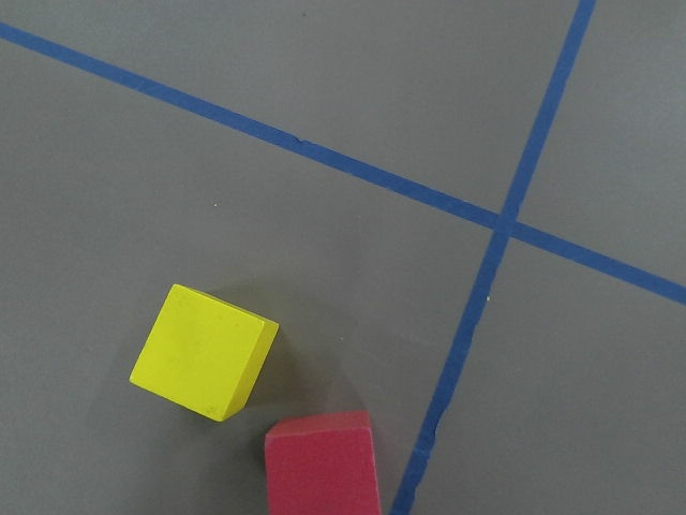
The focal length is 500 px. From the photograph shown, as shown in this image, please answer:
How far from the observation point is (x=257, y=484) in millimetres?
259

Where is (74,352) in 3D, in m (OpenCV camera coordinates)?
(-0.149, 0.052, 0.277)

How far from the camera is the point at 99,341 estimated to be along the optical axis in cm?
27.7

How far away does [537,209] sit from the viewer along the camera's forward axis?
0.278 meters

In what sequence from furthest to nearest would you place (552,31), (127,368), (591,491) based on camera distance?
1. (552,31)
2. (127,368)
3. (591,491)

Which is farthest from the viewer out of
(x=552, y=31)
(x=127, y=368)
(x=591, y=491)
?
(x=552, y=31)

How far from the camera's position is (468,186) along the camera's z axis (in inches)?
11.11

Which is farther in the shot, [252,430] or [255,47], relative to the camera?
[255,47]

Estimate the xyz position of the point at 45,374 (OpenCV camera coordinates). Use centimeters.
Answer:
(-16.5, 6.4, 27.5)

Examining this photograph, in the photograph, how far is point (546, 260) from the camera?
0.894 feet

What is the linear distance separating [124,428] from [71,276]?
0.091 m

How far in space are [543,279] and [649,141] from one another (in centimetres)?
10.2

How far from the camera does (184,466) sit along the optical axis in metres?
0.263

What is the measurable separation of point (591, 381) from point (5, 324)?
0.323 meters

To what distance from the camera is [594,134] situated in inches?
11.19

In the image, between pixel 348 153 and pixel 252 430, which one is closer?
pixel 252 430

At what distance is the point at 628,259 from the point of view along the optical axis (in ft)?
0.888

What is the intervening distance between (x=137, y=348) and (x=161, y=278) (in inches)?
1.59

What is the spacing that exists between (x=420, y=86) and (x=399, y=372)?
16.6 cm

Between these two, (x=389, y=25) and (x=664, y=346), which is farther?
(x=389, y=25)

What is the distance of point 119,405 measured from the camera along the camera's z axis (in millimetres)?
270

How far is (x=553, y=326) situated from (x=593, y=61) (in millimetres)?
158

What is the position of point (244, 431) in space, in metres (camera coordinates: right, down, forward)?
(-0.052, 0.091, 0.264)
